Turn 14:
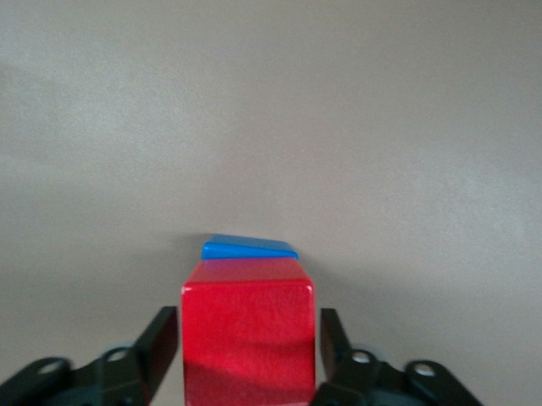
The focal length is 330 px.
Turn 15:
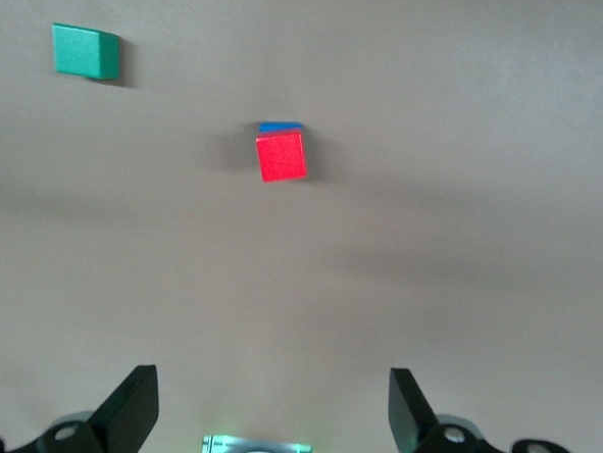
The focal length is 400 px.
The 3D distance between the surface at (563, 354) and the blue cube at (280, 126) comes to 60.0 centimeters.
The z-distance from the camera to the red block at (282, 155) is 43.3 centimeters.
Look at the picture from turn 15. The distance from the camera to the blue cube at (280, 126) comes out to 47.1 centimeters.
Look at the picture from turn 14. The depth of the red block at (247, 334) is 12.2 centimeters.
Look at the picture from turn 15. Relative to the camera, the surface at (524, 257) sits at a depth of 58.6 centimeters.
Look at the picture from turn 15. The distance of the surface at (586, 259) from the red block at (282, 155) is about 49.7 centimeters.
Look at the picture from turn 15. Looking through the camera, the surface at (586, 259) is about 59.1 centimeters away.
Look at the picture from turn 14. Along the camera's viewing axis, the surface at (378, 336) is 22.2 centimeters out.
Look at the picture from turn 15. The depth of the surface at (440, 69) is 49.4 centimeters.
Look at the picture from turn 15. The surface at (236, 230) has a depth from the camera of 55.7 centimeters.
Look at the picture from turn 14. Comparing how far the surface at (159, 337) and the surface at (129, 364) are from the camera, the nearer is the surface at (129, 364).
